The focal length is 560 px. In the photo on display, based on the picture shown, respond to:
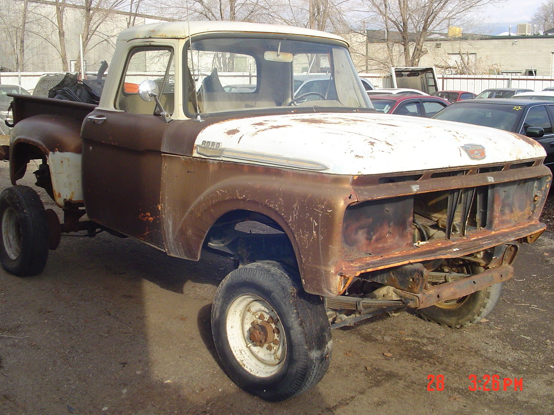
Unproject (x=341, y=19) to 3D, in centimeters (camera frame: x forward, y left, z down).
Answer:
(2425, -279, -817)

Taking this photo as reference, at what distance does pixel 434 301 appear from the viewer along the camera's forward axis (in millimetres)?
2971

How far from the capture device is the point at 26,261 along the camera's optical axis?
5.04 m

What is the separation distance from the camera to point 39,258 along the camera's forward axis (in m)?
5.07

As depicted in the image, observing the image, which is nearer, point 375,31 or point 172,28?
point 172,28

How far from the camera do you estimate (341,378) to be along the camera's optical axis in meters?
3.52

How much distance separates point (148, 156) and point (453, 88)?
88.1ft

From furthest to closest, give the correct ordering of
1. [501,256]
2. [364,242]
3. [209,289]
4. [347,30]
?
1. [347,30]
2. [209,289]
3. [501,256]
4. [364,242]

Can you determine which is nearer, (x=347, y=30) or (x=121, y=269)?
(x=121, y=269)

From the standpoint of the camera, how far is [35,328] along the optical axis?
4172mm

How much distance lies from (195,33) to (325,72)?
45.6 inches

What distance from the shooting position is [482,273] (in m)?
3.42

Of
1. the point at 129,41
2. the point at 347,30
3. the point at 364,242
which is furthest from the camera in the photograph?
the point at 347,30

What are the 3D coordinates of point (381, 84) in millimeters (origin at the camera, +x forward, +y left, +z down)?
(25241, -4688, -5565)

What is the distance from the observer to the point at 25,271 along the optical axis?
5.10 m

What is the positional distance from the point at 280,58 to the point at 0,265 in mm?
3491

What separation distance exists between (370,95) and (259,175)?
10484mm

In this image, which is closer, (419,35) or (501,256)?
(501,256)

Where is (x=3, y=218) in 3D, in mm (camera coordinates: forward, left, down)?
(5369, 2625, 110)

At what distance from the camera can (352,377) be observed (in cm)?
354

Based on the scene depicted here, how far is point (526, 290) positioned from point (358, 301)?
266 centimetres

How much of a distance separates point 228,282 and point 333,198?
102cm

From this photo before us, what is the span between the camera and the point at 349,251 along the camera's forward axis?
2753mm
